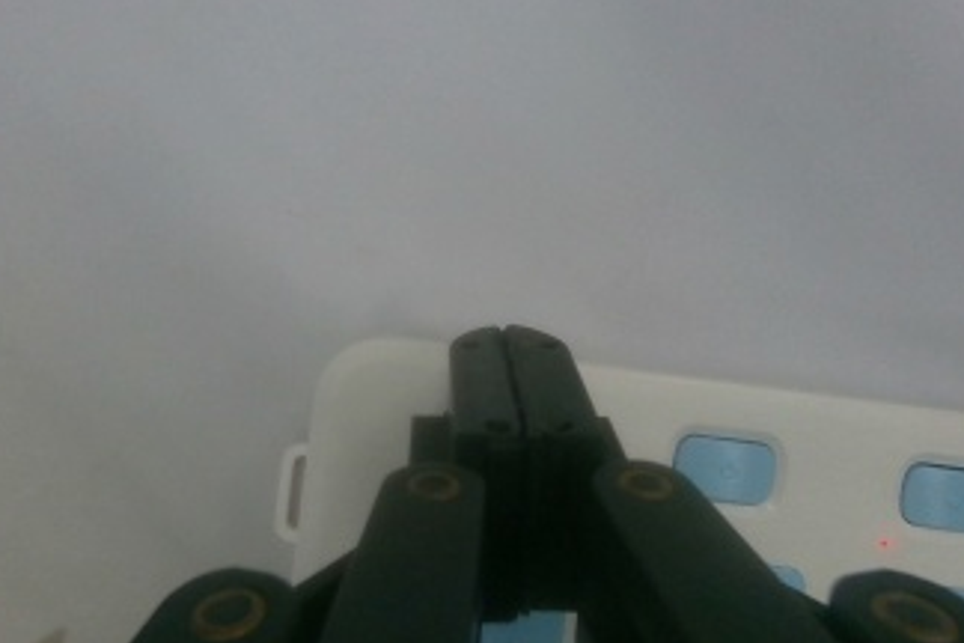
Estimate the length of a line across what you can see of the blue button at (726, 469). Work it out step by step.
True span ≈ 1.9 cm
Endpoints: (672, 460), (775, 478)
Span in the image = sqrt((775 - 672)^2 + (478 - 460)^2) = 105 px
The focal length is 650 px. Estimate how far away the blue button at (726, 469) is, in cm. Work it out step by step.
Distance = focal length * true span / span in the image = 650 * 1.9 / 105 = 11.8 cm
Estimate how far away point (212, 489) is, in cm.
14.4
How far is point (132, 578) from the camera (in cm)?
14.4
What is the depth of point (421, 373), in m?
0.117
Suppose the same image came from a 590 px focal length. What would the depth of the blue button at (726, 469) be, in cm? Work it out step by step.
Distance = focal length * true span / span in the image = 590 * 1.9 / 105 = 10.7 cm
